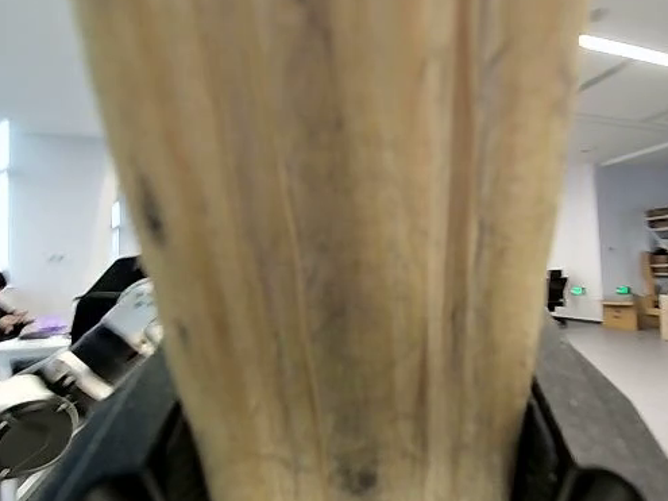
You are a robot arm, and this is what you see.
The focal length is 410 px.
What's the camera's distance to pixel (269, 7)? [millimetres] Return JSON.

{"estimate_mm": 47}

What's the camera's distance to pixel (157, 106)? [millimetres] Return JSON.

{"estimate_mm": 50}

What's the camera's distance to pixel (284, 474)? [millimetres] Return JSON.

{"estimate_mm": 63}

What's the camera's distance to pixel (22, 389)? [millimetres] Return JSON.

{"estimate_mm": 361}

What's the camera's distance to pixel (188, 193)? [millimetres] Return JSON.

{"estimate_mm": 55}

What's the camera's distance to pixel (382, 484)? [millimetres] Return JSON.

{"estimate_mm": 62}

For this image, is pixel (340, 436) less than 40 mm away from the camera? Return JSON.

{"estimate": false}

